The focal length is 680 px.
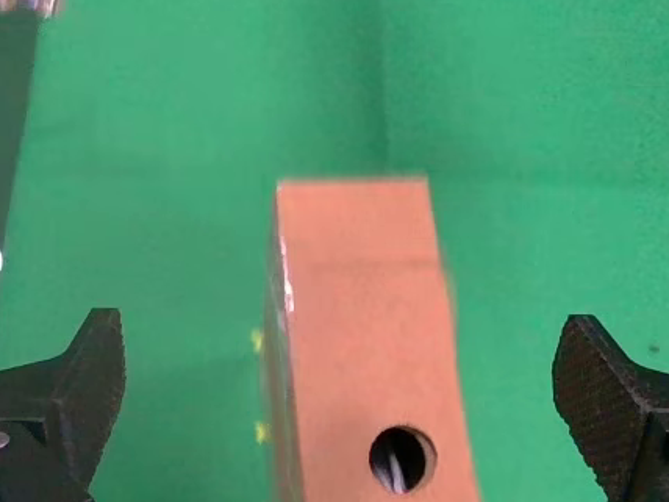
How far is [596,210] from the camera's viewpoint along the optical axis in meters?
0.50

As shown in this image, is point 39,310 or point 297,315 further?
point 39,310

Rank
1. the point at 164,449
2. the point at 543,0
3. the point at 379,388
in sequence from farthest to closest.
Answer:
the point at 543,0 → the point at 164,449 → the point at 379,388

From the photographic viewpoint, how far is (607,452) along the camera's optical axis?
0.13 metres

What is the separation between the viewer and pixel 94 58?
508 mm

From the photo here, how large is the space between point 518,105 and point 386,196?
1.076ft

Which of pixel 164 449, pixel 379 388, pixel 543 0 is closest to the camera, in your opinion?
pixel 379 388

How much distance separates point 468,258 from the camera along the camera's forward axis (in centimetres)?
48.3

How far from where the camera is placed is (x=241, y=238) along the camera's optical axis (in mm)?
474

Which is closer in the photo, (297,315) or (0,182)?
(297,315)

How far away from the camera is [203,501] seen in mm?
417

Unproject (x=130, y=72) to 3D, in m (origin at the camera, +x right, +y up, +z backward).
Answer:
(-0.151, 0.131, -0.505)

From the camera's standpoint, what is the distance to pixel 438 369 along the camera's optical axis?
0.652 feet

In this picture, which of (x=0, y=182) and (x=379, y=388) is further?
(x=0, y=182)

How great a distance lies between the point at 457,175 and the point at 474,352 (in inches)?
5.01

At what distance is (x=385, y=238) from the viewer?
0.21m

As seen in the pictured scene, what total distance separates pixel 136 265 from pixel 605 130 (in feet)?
1.16

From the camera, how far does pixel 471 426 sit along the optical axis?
0.45 m

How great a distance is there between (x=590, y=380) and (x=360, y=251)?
9.0 cm

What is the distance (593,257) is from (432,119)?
15.0 centimetres

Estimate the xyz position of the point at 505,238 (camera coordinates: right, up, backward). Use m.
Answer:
(0.120, 0.008, -0.489)

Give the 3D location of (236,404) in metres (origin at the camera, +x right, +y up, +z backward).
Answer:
(-0.064, -0.100, -0.437)

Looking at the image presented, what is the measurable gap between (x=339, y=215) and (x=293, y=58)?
1.066 feet
